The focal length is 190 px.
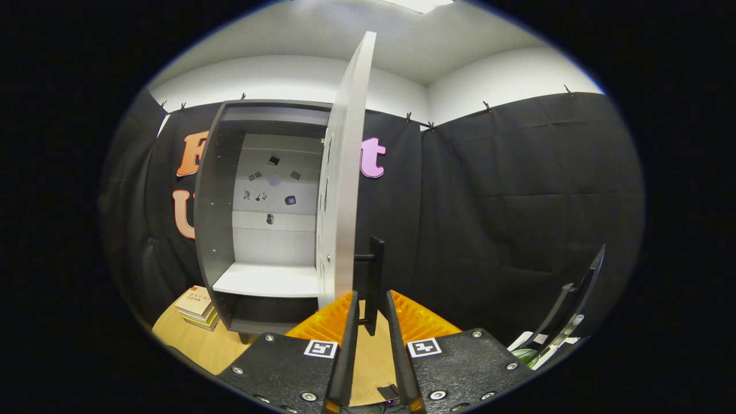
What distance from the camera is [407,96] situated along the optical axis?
5.492ft

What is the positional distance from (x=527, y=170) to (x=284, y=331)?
3.949 ft

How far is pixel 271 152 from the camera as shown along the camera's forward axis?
2.278 feet

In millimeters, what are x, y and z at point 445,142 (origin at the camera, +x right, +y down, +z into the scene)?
(472, -539, 1081)

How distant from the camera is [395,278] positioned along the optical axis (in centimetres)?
115.2

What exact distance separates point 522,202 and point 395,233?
75.4 centimetres

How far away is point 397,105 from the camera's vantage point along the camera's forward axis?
1.60 metres

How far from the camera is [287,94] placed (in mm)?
1024

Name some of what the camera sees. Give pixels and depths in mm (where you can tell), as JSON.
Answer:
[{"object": "pale shelf", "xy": [270, 279], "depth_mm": 550}, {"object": "grey shoe cabinet", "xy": [221, 230], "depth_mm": 501}, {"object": "black bar handle", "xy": [376, 264]}]

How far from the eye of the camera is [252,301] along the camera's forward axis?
588 millimetres

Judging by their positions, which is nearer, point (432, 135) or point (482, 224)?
point (482, 224)

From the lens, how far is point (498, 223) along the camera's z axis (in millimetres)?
764

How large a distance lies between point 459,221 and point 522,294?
1.920ft

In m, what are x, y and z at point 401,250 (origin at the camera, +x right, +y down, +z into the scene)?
(0.182, 0.260, 1.161)

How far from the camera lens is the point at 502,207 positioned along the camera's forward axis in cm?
74.9

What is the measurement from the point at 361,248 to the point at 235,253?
686 millimetres

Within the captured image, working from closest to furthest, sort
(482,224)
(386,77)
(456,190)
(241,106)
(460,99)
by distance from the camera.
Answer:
1. (241,106)
2. (482,224)
3. (456,190)
4. (460,99)
5. (386,77)
